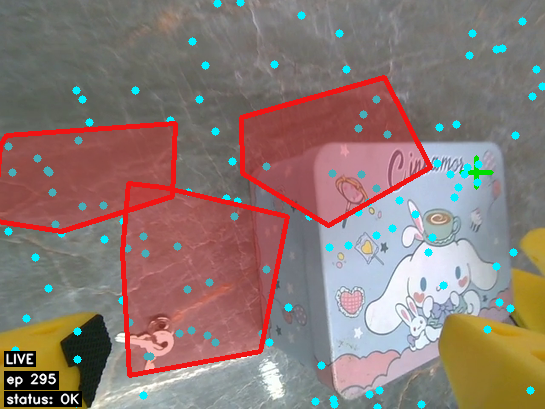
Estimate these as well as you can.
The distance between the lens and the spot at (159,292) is 7.6 inches.
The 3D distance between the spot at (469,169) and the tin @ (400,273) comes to 3.7 inches.
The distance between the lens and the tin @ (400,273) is 7.3 inches.
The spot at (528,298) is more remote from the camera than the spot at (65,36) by 3.5 inches.
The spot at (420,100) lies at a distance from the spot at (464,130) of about 3.0 inches.
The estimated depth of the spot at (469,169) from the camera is 8.7 inches.
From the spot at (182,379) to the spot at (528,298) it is 10.5 inches.
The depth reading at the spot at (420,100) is 12.5 inches.
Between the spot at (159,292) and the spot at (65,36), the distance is 5.8 inches.
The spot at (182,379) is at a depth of 7.8 inches.
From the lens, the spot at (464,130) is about 13.9 inches away.
